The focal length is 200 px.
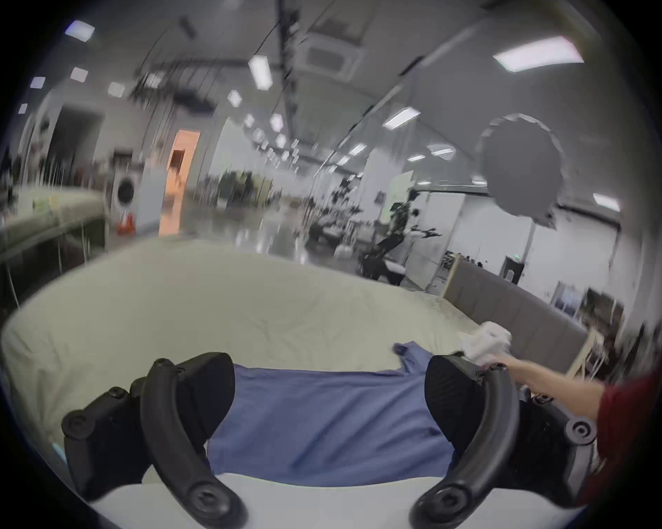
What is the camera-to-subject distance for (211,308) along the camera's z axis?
1.519 ft

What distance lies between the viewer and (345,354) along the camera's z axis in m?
0.487

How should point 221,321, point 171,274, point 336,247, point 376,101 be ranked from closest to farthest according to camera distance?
point 221,321
point 171,274
point 336,247
point 376,101

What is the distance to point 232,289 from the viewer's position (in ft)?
1.950

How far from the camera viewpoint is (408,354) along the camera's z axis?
1.833 ft

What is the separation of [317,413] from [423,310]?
928mm

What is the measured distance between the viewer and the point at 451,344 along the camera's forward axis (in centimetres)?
72.6

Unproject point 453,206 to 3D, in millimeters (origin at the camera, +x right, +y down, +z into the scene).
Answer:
(1948, -931, 2685)

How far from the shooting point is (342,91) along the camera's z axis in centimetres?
510.5

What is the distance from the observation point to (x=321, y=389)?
0.353 meters

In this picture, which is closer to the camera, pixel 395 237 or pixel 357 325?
pixel 357 325

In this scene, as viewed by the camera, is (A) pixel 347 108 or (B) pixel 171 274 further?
(A) pixel 347 108

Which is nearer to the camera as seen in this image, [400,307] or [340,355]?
[340,355]

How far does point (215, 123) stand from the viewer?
4.953 m

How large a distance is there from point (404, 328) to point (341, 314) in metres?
0.280

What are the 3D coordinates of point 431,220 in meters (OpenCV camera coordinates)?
(1.788, -0.786, 3.190)

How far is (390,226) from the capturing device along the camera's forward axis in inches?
116.33

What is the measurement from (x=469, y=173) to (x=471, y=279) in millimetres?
8755

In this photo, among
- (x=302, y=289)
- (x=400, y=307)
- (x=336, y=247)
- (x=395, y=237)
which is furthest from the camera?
(x=336, y=247)

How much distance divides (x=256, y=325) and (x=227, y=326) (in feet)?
0.255

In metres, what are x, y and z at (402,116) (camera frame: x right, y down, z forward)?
(1.620, -3.348, 3.463)

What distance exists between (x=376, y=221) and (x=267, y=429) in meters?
4.103

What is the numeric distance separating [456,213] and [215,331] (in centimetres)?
324.0
